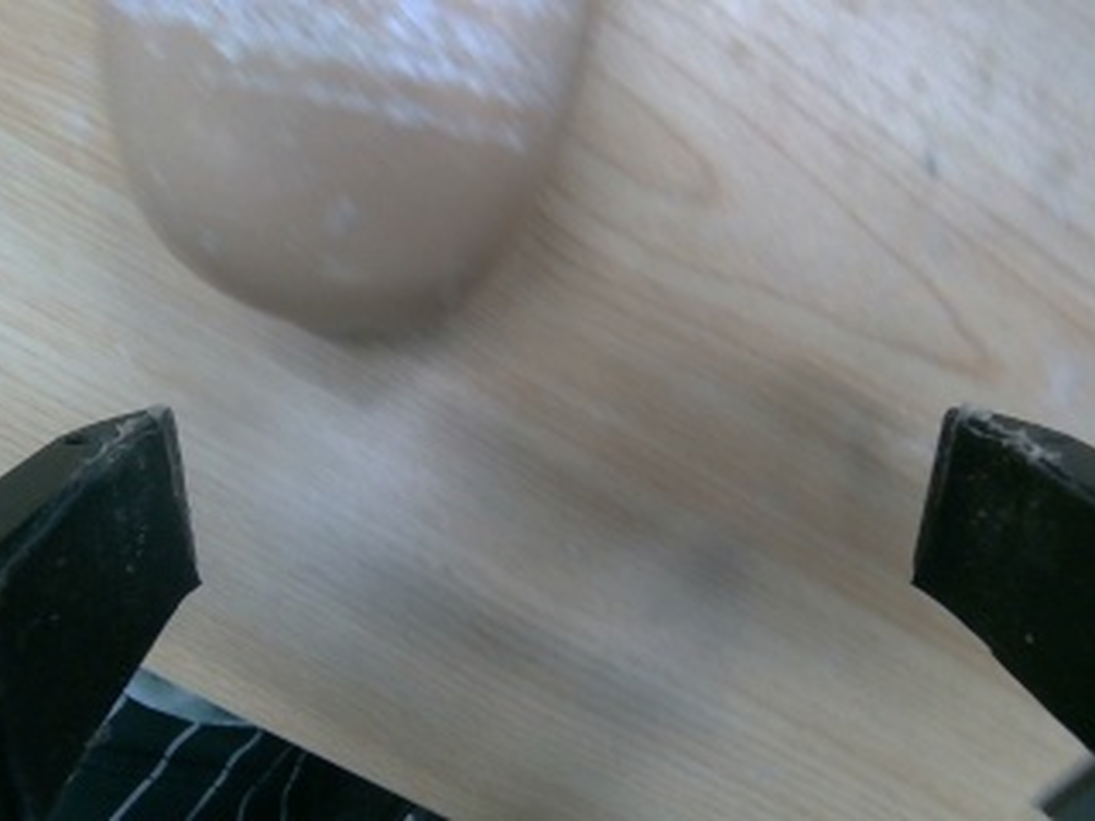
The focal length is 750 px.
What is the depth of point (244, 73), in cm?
7.9
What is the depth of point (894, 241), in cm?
10.4
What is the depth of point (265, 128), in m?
0.081
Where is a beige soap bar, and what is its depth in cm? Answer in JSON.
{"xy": [340, 128], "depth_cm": 8.0}
